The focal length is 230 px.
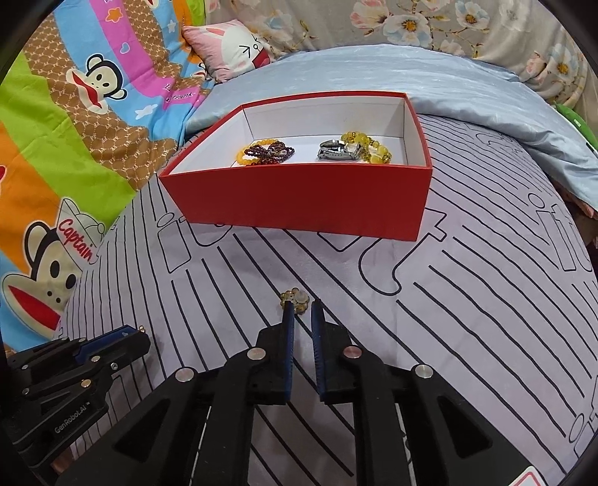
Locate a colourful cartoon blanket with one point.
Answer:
[56, 150]

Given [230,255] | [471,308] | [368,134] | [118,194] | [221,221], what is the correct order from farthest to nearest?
[118,194]
[368,134]
[221,221]
[230,255]
[471,308]

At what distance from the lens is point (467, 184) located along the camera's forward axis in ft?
0.611

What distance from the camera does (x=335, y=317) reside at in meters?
0.145

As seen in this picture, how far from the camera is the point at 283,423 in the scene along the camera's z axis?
0.358ft

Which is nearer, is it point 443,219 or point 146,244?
point 443,219

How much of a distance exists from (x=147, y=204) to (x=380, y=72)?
58.0 cm

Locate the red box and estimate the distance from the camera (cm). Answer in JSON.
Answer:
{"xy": [299, 202], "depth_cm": 16.6}

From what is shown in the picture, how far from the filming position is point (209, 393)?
2.49 inches

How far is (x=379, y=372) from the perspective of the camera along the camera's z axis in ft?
0.216

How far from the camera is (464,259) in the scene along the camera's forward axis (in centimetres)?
14.4

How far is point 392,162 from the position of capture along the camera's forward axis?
229mm

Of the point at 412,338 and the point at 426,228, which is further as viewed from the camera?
the point at 426,228

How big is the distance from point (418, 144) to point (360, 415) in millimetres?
183

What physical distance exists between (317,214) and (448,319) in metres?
0.120

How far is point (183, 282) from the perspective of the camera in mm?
188

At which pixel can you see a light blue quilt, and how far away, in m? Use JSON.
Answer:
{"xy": [449, 82], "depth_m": 0.351}

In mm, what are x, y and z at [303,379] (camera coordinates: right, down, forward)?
(2, 77, 124)

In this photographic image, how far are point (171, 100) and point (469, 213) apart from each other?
2.372 feet

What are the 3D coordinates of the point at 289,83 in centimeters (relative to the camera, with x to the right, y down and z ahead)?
(-2.5, -38.6, 43.2)

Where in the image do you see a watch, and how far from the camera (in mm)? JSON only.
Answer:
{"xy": [336, 152], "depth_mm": 240}
